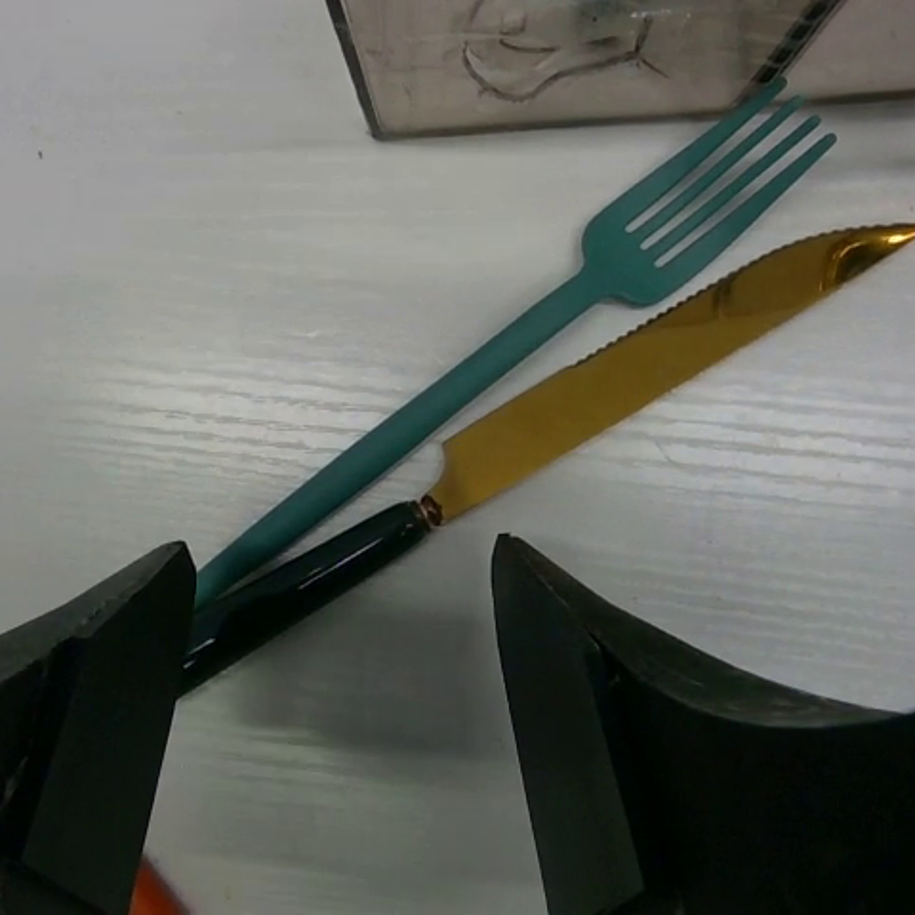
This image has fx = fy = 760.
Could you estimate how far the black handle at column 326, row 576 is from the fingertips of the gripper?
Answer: 0.9 cm
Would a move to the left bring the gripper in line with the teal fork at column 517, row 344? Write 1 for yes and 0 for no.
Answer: 0
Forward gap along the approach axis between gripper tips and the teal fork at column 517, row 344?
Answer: 3.8 cm
